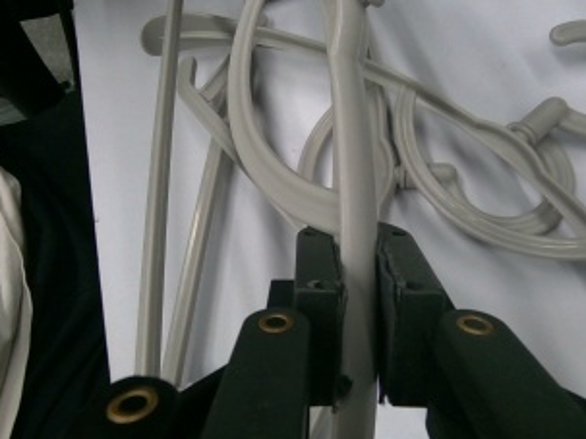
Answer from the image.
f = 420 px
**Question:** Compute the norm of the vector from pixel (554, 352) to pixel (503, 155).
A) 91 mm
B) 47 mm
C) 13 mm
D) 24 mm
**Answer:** A) 91 mm

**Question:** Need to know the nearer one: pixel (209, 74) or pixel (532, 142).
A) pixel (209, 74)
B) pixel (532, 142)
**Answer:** B) pixel (532, 142)

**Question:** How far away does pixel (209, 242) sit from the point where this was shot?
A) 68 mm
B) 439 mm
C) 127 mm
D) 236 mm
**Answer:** D) 236 mm

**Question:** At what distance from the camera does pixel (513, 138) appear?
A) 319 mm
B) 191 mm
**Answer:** B) 191 mm

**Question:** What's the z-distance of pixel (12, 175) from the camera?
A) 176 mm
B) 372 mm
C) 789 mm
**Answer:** B) 372 mm

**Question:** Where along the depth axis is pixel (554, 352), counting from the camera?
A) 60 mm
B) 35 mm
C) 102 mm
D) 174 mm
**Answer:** D) 174 mm

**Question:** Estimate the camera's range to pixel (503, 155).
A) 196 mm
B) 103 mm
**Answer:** A) 196 mm

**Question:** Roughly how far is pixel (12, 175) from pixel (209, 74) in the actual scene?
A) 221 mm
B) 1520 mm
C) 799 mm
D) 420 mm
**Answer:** A) 221 mm

